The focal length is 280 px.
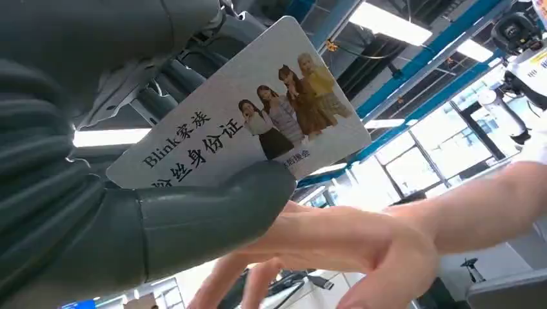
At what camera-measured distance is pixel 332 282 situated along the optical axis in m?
0.466

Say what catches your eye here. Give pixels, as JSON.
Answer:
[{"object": "white card", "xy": [251, 122]}]

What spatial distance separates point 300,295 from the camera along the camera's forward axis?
434 millimetres

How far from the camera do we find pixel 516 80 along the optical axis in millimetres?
1363

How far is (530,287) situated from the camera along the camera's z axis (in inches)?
4.40
